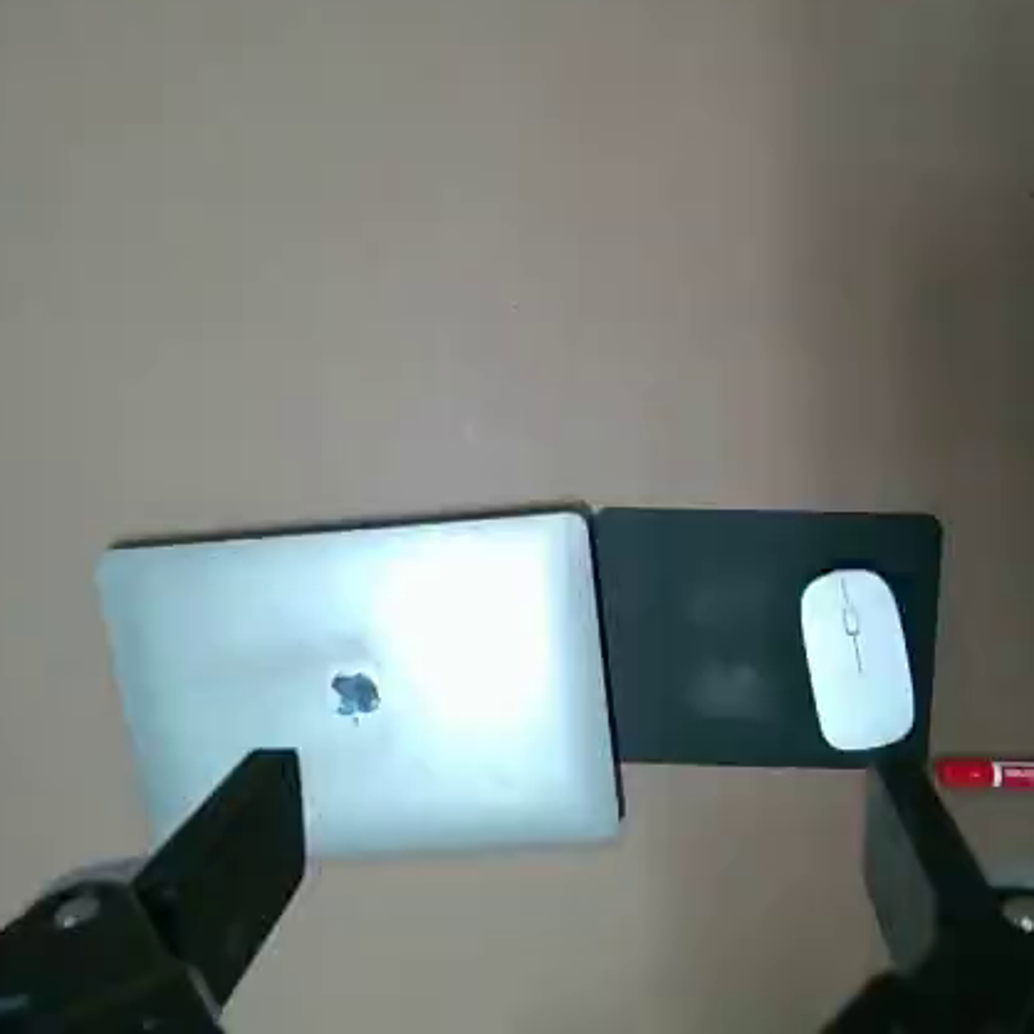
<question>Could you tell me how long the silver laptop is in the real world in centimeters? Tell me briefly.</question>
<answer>Around 30.3 cm long.</answer>
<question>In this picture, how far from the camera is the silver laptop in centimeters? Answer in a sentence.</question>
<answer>That's 59.0 cm.</answer>
